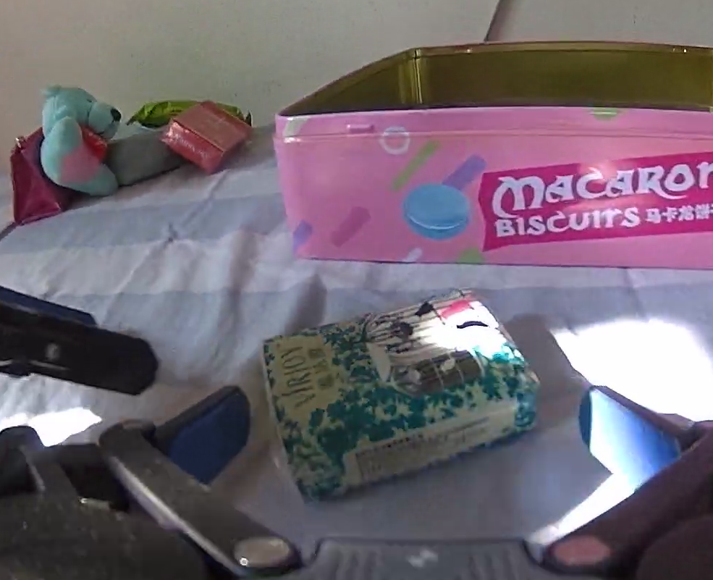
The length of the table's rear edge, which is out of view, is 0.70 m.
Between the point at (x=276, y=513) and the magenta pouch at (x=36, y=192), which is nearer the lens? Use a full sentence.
The nearer to the camera, of the magenta pouch at (x=36, y=192) and the point at (x=276, y=513), is the point at (x=276, y=513).
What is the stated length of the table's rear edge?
The stated length of the table's rear edge is 0.70 m.
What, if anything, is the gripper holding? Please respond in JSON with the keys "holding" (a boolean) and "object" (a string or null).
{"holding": false, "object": null}
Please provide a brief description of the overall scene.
A robotic gripper is positioned over a surface covered with a pale striped cloth, with a patterned green packet lying in front of it. Behind the packet stands a pink tin labelled as macaron biscuits, while a teal plush toy and several small packaged or pouch-like items rest at the back left. Bright patches of light fall across the cloth.
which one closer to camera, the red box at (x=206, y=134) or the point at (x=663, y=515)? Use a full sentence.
Between the point at (x=663, y=515) and the red box at (x=206, y=134), the nearer to the camera turns out to be the point at (x=663, y=515).
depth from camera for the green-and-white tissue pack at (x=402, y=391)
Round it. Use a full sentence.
Measured from the camera, the green-and-white tissue pack at (x=402, y=391) is 6 inches away.
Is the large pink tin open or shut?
The large pink tin is open.
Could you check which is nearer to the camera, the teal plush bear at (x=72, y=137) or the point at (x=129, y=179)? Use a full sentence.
Of the two, the teal plush bear at (x=72, y=137) and the point at (x=129, y=179), the one nearest the camera is the teal plush bear at (x=72, y=137).
